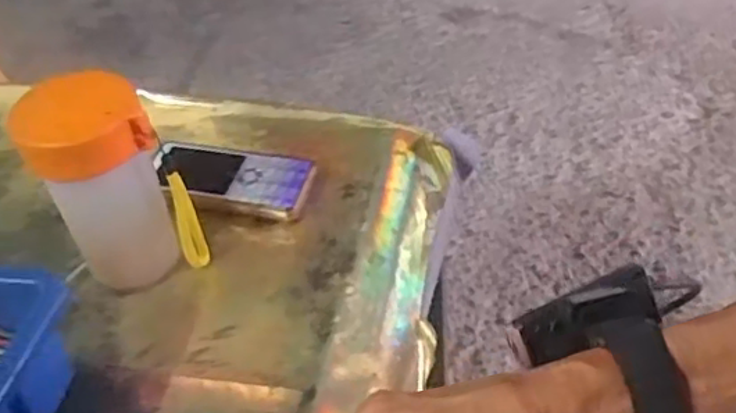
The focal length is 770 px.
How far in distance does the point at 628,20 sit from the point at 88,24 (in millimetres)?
1221

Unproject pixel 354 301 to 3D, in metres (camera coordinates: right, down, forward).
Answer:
(-0.008, 0.060, 0.492)

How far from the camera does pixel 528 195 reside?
4.332 ft

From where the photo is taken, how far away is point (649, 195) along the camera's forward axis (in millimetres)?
1295

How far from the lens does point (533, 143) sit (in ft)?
4.664

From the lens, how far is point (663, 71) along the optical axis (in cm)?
154.2

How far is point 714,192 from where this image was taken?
4.198 ft

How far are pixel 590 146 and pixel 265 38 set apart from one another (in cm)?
78.6

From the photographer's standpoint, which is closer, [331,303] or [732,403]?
[732,403]

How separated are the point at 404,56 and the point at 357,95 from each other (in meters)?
0.178

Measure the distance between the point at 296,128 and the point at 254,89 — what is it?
1.061 meters

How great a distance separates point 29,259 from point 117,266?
8.4cm

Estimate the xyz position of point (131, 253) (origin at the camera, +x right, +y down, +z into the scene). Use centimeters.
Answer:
(-15.3, 3.1, 50.0)

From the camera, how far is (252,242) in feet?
1.770

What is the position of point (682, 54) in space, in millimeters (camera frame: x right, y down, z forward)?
(645, -311, 1580)

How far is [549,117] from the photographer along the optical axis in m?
1.475

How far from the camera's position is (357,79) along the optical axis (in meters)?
1.599

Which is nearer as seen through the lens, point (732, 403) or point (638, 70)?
point (732, 403)

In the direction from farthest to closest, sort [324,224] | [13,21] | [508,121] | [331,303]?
1. [13,21]
2. [508,121]
3. [324,224]
4. [331,303]

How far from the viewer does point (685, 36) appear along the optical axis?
162.8 cm

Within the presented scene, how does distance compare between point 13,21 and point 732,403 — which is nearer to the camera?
point 732,403

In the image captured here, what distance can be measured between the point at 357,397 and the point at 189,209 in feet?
0.515

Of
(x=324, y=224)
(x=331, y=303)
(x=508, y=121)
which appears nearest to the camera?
(x=331, y=303)
